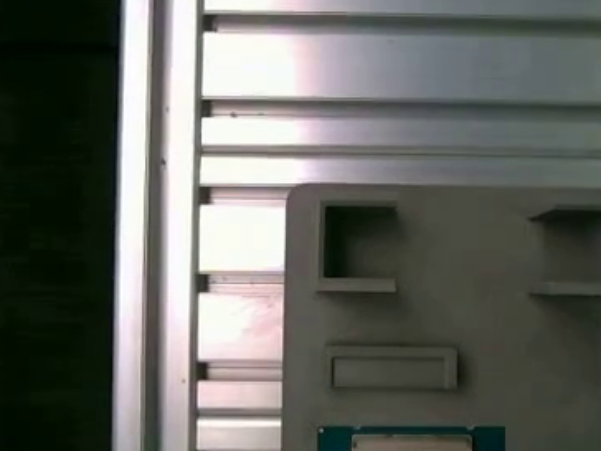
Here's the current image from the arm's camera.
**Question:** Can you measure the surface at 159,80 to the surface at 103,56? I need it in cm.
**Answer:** 95.5 cm

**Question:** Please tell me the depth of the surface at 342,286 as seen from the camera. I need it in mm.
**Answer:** 252 mm

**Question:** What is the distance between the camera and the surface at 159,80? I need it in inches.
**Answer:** 12.3 in

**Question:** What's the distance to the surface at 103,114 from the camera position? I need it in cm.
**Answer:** 119.1 cm

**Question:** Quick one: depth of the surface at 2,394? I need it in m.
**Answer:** 1.163 m

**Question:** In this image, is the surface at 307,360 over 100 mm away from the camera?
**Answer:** yes

